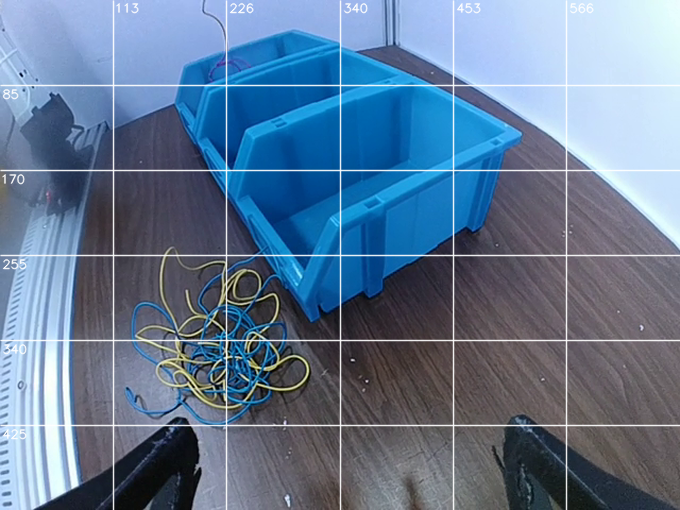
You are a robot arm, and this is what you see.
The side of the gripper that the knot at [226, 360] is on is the left.
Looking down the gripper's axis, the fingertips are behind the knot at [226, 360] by 15.8cm.
